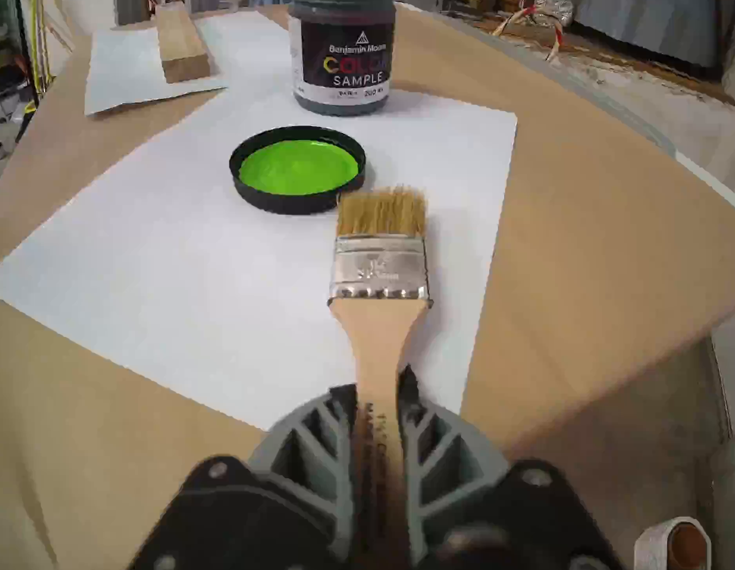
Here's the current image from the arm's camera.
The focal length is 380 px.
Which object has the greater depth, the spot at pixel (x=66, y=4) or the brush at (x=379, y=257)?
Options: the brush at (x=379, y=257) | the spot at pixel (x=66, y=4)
the spot at pixel (x=66, y=4)
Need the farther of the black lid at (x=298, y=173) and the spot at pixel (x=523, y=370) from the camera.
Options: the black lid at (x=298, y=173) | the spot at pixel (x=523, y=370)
the black lid at (x=298, y=173)
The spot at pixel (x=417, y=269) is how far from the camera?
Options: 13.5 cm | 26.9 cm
13.5 cm
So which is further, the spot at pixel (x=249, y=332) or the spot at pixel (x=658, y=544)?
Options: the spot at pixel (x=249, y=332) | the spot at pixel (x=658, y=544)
the spot at pixel (x=658, y=544)
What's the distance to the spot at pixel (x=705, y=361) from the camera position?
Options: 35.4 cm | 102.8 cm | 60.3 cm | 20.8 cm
102.8 cm
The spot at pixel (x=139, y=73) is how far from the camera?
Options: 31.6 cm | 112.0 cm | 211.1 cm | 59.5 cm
31.6 cm
